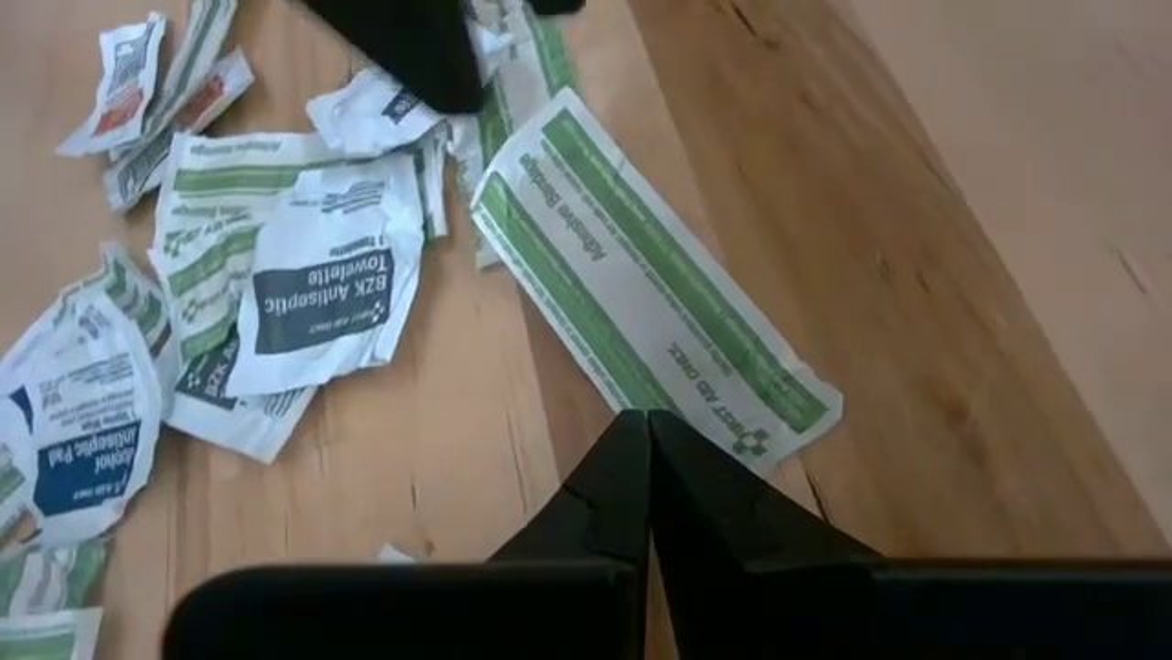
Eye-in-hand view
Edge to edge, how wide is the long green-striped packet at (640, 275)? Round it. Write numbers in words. four centimetres
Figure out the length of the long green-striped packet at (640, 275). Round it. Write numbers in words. nine centimetres
